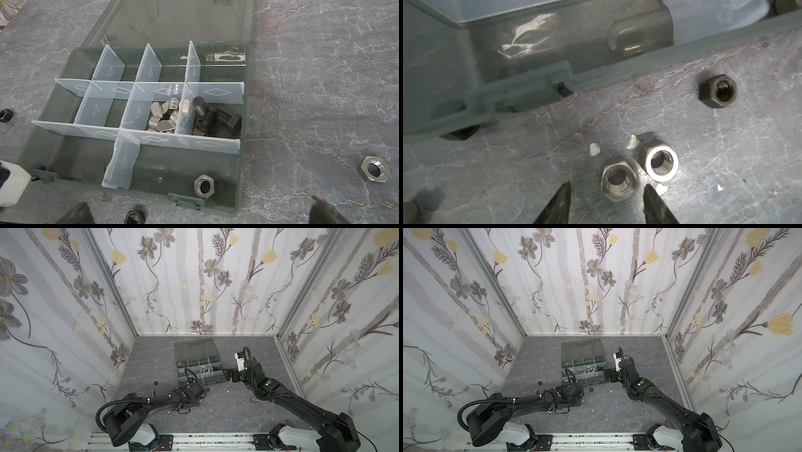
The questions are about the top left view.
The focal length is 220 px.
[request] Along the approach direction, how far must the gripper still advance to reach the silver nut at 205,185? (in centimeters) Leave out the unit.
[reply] 12.6
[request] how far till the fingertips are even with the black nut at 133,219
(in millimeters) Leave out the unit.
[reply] 113
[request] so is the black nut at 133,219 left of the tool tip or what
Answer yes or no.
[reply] Yes.
